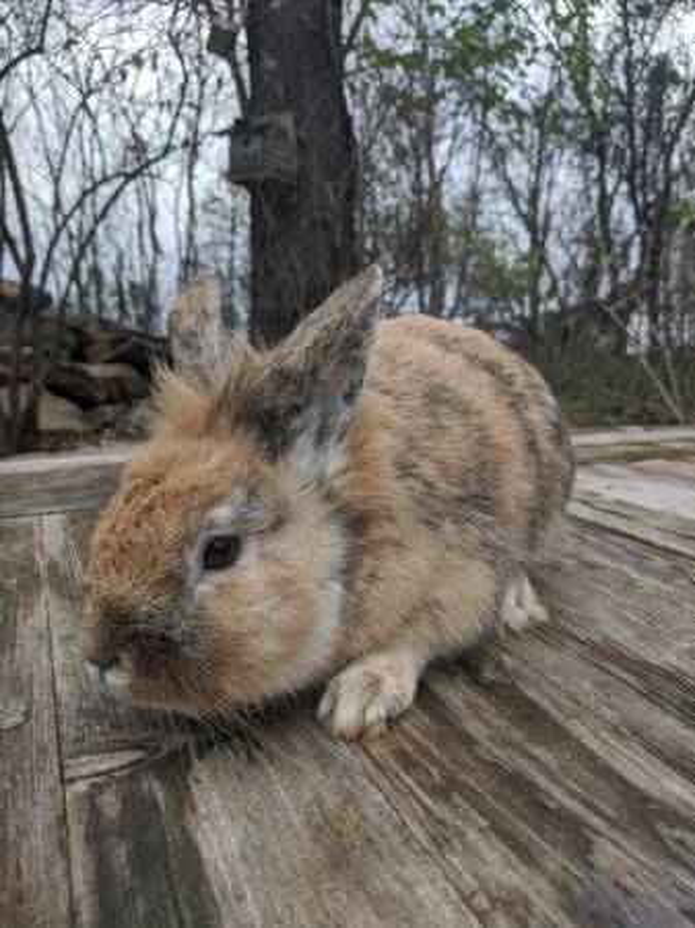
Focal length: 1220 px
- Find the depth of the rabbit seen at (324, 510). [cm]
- It's roughly 52.8cm from the lens.
